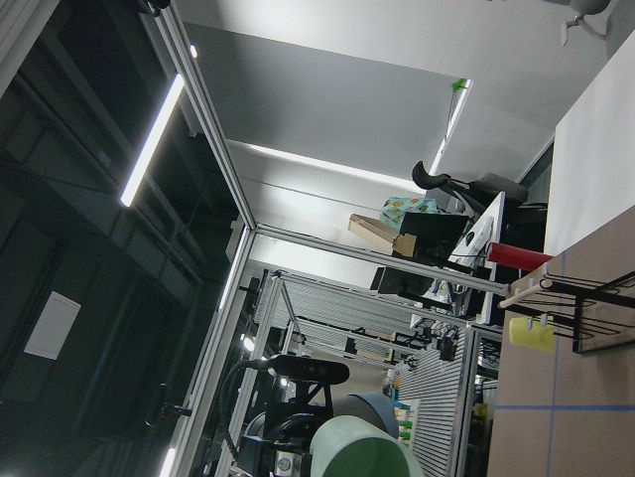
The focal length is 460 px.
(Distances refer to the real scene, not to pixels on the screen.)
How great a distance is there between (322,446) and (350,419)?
34mm

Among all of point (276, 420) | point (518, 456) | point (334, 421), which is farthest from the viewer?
point (518, 456)

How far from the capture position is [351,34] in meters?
3.210

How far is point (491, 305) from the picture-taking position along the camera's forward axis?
216.3 cm

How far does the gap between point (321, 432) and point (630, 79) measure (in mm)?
1394

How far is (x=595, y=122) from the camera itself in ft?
4.689

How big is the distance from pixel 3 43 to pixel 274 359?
17.10 inches

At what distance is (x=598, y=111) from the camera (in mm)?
1433

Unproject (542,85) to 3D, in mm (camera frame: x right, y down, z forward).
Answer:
(1571, -1056, 3199)

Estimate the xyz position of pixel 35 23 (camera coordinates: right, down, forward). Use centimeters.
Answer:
(-31.1, -23.5, 50.1)

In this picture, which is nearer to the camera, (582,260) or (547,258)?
(582,260)

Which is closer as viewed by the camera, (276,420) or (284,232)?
(276,420)

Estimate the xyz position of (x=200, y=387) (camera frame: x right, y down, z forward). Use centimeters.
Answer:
(-37.7, 48.4, 147.8)

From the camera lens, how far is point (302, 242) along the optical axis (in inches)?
65.14

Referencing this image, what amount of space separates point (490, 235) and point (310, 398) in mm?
2044

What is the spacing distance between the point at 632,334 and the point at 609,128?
757 mm

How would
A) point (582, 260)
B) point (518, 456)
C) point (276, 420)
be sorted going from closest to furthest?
point (276, 420) < point (582, 260) < point (518, 456)

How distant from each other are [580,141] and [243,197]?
1.119 metres

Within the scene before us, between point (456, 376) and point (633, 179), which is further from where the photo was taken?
point (456, 376)

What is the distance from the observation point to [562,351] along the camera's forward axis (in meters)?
1.084

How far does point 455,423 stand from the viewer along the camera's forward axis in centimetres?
200.5

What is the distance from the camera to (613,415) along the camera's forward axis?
2.732ft

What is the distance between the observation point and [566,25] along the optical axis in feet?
7.890
